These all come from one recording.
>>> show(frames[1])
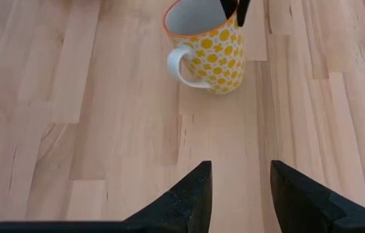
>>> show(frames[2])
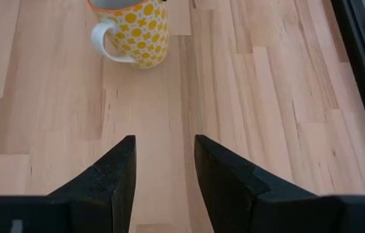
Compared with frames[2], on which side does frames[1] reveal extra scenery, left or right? Left.
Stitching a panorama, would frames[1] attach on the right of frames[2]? No.
